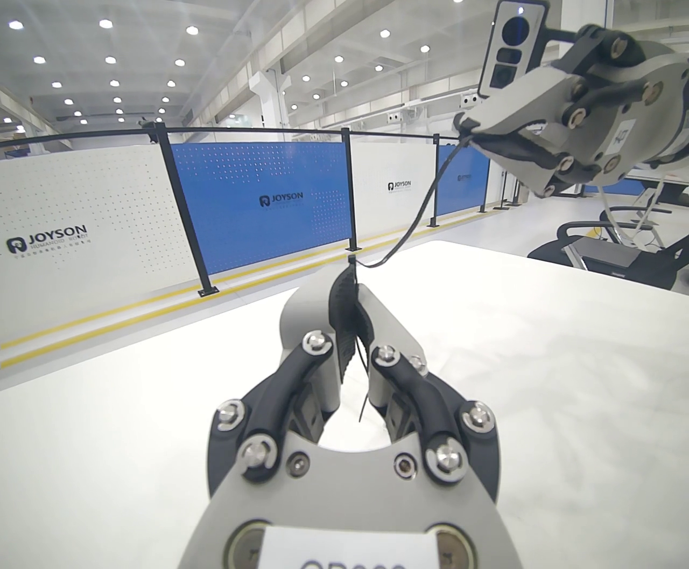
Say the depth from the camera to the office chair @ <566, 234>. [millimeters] 826 millimeters
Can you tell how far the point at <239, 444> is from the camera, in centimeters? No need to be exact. 7 centimeters
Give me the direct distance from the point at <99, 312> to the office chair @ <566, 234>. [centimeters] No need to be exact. 251 centimeters
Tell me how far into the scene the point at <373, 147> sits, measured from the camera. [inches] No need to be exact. 100 inches
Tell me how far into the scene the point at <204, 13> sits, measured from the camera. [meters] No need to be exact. 3.30 meters
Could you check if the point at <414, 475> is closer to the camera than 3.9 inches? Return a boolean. true
